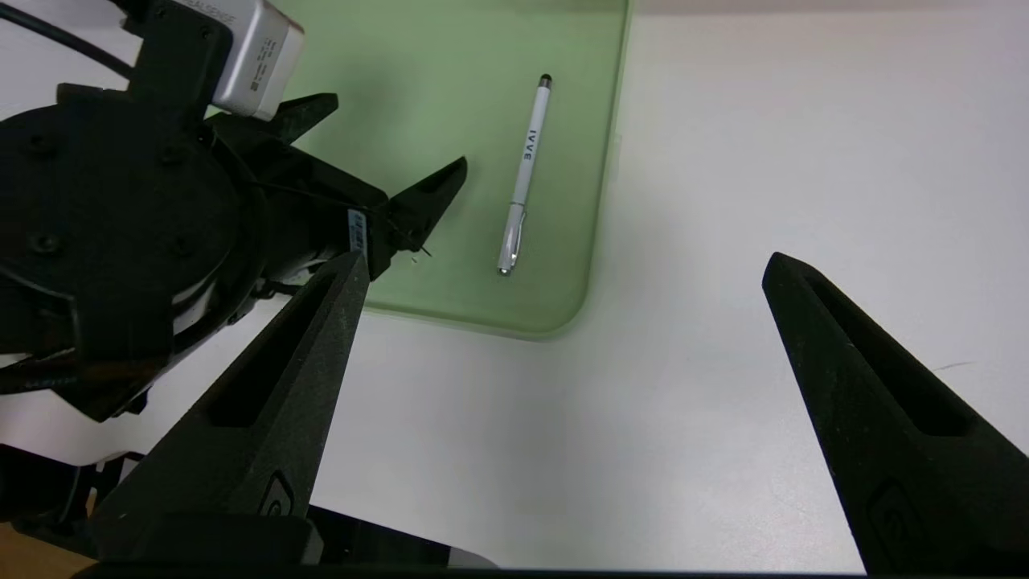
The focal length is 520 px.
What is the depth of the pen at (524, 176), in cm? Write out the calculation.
Physical size ≈ 13.9 cm
Endpoints: (505, 275), (544, 74)
Apparent size = √((544 − 505)² + (275 − 74)²) = 205 px
Distance from the camera = focal length × physical size / apparent size = 520 × 13.9 / 205 = 35.3 cm
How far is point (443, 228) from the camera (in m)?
0.37
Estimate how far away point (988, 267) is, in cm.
28.0
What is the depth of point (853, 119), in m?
0.31
